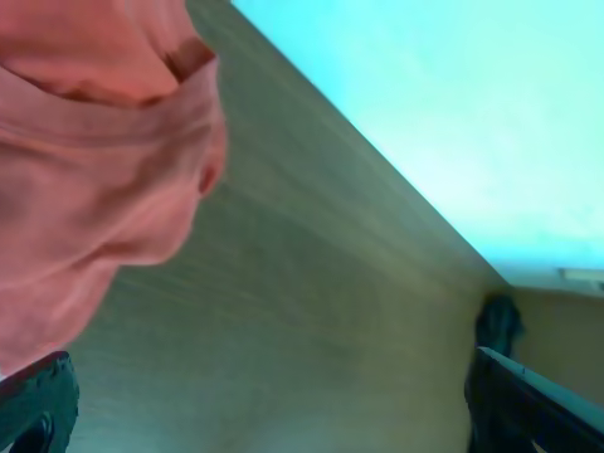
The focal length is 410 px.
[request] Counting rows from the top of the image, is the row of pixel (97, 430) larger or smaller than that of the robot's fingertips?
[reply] larger
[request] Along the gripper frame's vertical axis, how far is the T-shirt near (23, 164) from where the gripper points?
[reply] 2.5 centimetres up
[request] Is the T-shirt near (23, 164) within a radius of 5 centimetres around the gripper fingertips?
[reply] no
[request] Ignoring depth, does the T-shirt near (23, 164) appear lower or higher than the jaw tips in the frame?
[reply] higher
